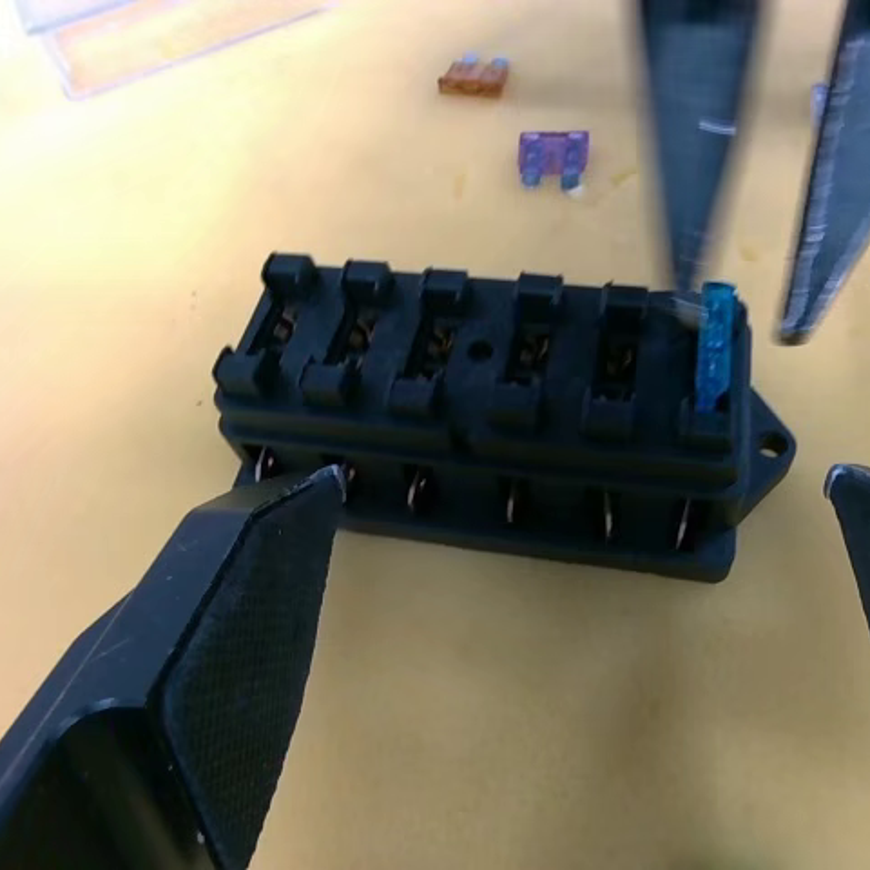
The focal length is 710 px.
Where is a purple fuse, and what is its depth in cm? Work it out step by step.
Position in the image: (553, 156)
Endpoints: (517, 161), (588, 161)
Span in the image = 588 − 517 = 71 px
Actual span ≈ 1.9 cm
Distance = focal length × actual span ÷ span in the image = 710 × 1.9 ÷ 71 = 19.0 cm
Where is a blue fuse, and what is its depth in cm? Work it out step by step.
Position in the image: (715, 350)
Endpoints: (710, 413), (719, 282)
Span in the image = √((719 − 710)² + (413 − 282)²) = 131 px
Actual span ≈ 2.0 cm
Distance = focal length × actual span ÷ span in the image = 710 × 2.0 ÷ 131 = 10.8 cm
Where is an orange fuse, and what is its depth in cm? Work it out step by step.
Position in the image: (470, 77)
Endpoints: (444, 73), (507, 80)
Span in the image = √((507 − 444)² + (80 − 73)²) = 63 px
Actual span ≈ 2.0 cm
Distance = focal length × actual span ÷ span in the image = 710 × 2.0 ÷ 63 = 22.5 cm
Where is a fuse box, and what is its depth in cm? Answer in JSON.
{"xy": [484, 426], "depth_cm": 11.8}
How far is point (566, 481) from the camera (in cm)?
11.8
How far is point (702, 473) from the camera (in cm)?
11.1
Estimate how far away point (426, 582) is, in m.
0.13
